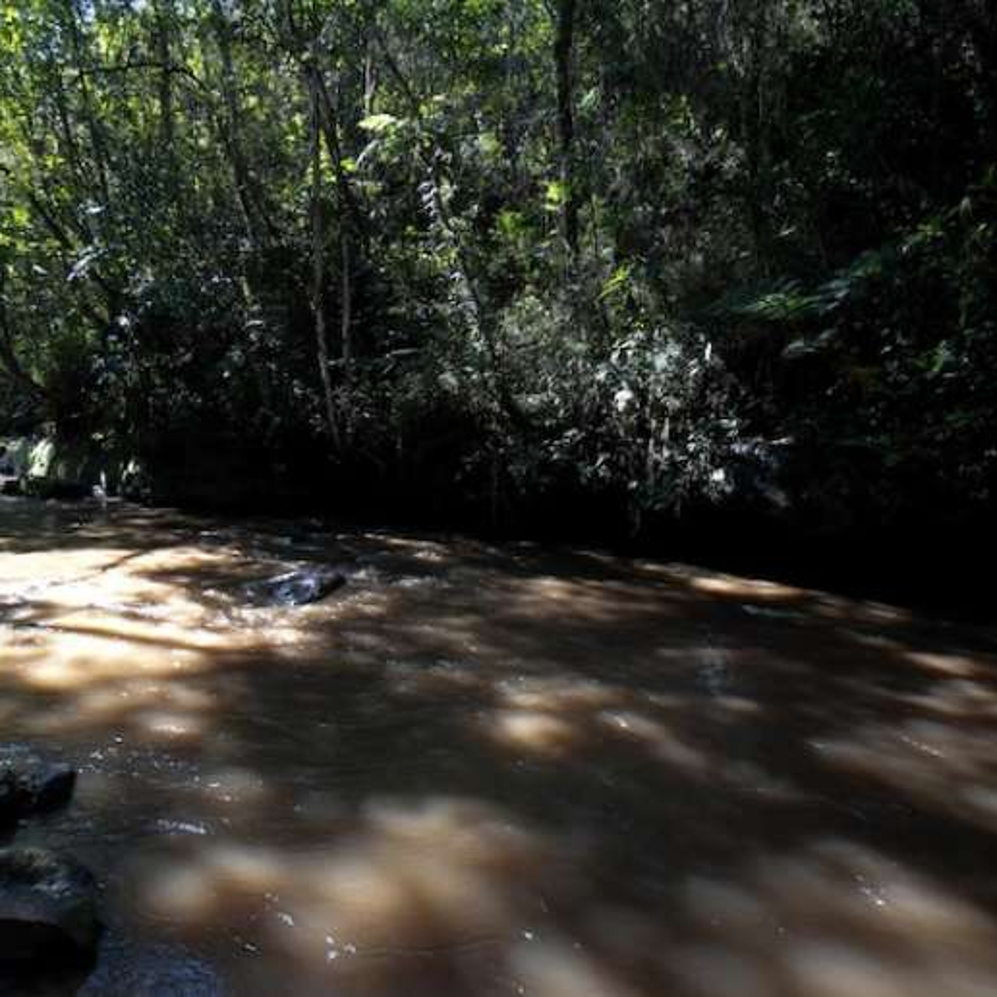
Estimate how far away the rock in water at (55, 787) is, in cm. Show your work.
Edges: (26, 785), (75, 785)
Physical span ≈ 20.2 cm
Span in the image = 75 - 26 = 49 px
Focal length ≈ 870 px
Distance from the camera = focal length × physical span / span in the image = 870 × 20.2 / 49 = 358.7 cm
